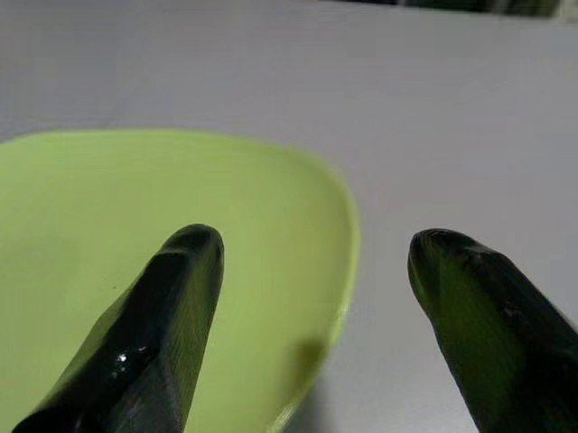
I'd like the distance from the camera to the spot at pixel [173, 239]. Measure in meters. 0.08
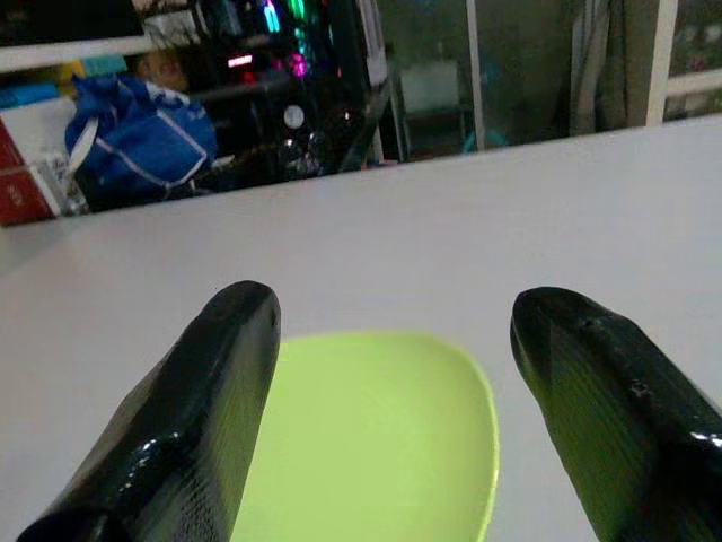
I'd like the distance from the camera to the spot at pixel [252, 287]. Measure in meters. 0.09
